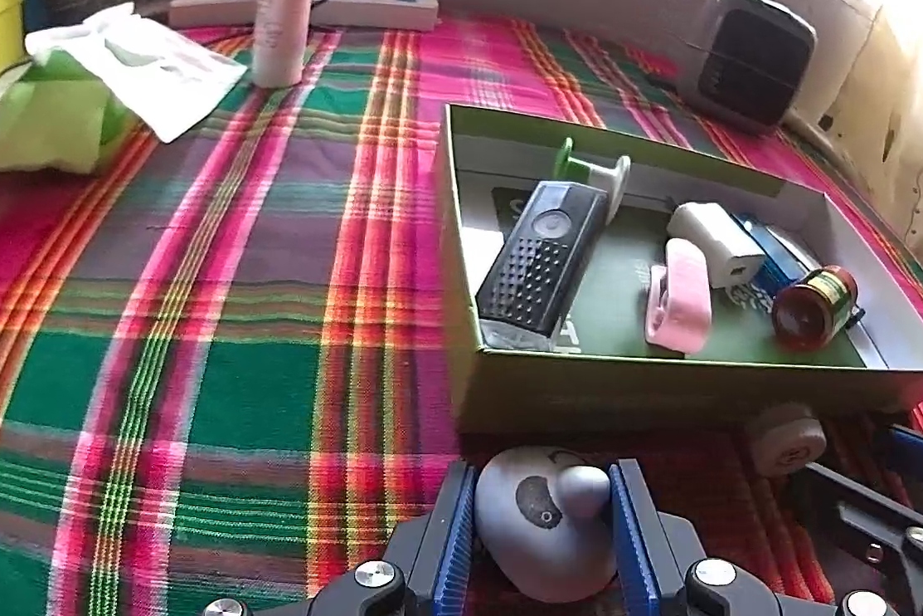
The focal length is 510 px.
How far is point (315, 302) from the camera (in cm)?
16.0
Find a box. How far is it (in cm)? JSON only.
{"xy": [606, 380], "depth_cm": 13.3}
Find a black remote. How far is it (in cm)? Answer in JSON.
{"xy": [523, 301], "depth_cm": 14.8}
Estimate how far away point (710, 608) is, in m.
0.07
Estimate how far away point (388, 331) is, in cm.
16.0
